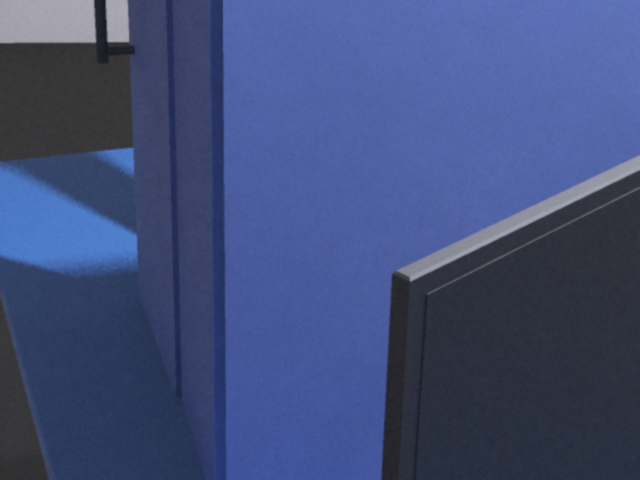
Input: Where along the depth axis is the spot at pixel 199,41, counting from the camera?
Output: Estimated at 103.2 cm.
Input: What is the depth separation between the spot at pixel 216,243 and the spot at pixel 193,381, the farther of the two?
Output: It's 16.6 cm deeper.
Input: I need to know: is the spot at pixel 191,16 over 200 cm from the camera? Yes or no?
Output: no
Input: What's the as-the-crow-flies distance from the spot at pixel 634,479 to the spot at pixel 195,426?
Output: Close to 64.6 cm.
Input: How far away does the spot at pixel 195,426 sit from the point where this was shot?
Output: I'd say 124.2 cm.
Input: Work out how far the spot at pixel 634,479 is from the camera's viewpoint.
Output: That's 65.0 cm.
